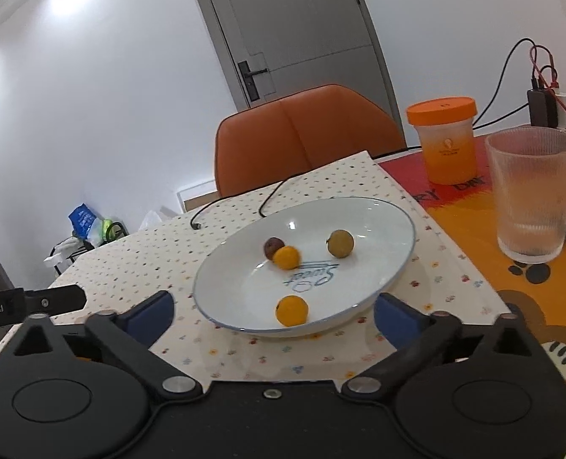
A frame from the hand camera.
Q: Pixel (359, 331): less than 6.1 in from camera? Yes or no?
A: no
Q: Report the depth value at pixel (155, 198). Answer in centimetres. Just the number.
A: 187
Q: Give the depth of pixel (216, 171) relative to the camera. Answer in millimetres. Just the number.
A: 687
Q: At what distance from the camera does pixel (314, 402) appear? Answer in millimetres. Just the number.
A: 54
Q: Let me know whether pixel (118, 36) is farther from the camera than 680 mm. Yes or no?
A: yes
